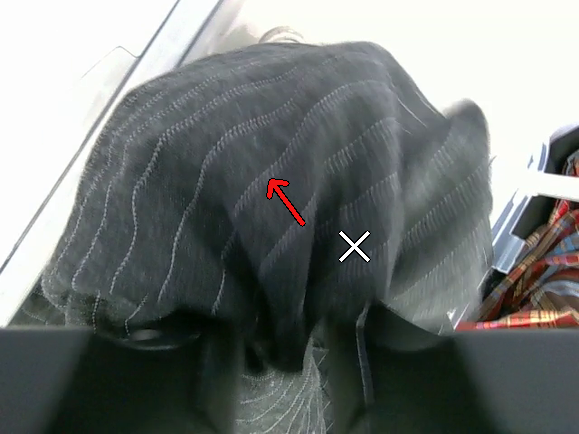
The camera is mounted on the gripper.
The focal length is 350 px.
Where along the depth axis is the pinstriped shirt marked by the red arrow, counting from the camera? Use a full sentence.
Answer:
The range from the camera to the pinstriped shirt marked by the red arrow is 9.8 cm.
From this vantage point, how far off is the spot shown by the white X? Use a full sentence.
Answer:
The z-distance from the camera to the spot shown by the white X is 9.6 cm.
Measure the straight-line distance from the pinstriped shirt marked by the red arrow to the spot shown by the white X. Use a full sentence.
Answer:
The direct distance between the pinstriped shirt marked by the red arrow and the spot shown by the white X works out to 2.9 cm.
